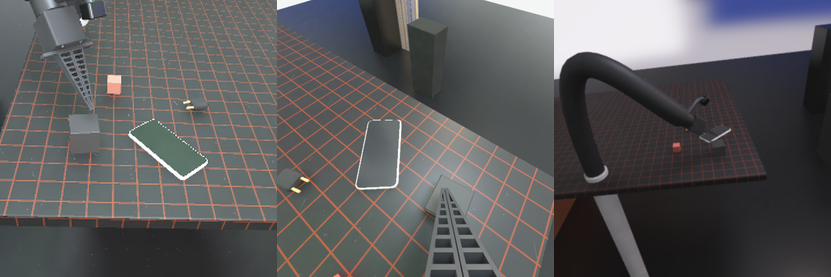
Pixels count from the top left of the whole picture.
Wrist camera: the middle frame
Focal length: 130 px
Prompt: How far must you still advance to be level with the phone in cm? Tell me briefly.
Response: 10.1 cm more.

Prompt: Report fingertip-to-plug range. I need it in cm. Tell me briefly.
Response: Looks like 25.5 cm.

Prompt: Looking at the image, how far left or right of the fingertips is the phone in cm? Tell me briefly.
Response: For the phone: 11.1 cm left.

